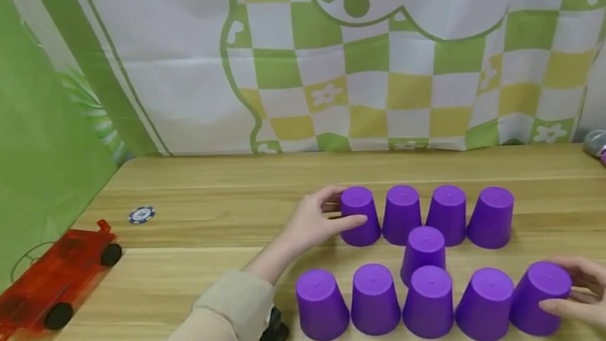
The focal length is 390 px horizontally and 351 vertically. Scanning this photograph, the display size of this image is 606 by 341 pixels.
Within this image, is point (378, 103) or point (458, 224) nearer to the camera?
point (458, 224)

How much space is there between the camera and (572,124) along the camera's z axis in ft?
2.070

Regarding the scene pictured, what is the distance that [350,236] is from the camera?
563mm

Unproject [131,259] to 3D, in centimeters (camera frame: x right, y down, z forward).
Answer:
(-24.8, 14.3, 61.6)

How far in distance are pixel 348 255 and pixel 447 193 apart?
17.2 cm

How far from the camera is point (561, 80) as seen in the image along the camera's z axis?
22.71 inches

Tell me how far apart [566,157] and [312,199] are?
46.2cm

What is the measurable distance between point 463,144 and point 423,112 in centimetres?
11.7

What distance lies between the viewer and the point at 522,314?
1.368ft

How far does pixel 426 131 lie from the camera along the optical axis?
0.654 m

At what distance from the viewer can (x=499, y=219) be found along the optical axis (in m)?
0.488

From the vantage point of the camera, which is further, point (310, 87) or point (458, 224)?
point (310, 87)

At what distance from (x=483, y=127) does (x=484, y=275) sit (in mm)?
372

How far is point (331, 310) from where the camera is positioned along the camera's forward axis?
430 millimetres

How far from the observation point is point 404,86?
0.597 meters

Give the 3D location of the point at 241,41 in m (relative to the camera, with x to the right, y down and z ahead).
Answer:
(-0.093, -0.220, 0.603)

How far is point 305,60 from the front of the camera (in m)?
0.587

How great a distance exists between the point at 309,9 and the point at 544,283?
47.5 centimetres

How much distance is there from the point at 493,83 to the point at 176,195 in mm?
587

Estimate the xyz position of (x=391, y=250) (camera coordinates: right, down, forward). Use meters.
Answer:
(0.127, 0.128, 0.553)
